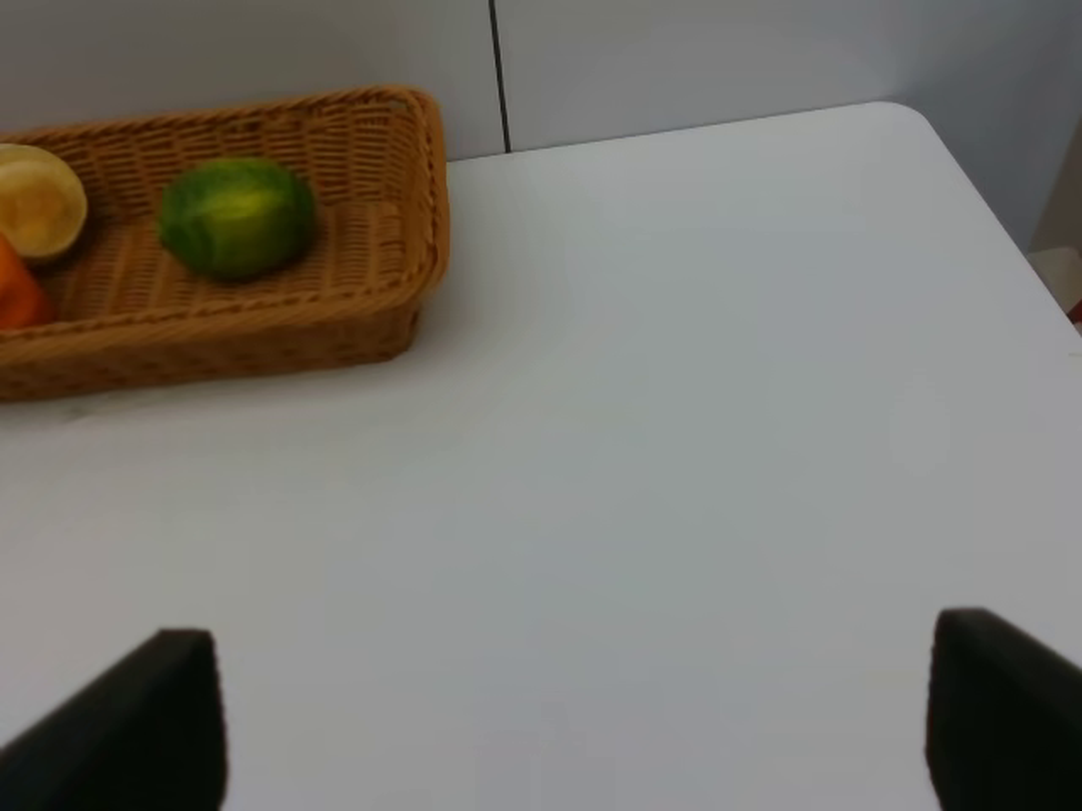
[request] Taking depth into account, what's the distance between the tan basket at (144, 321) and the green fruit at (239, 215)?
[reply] about 8.5cm
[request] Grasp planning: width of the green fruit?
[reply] about 8.1cm
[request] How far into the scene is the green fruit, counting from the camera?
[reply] about 54.6cm
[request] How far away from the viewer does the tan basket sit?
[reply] about 49.4cm
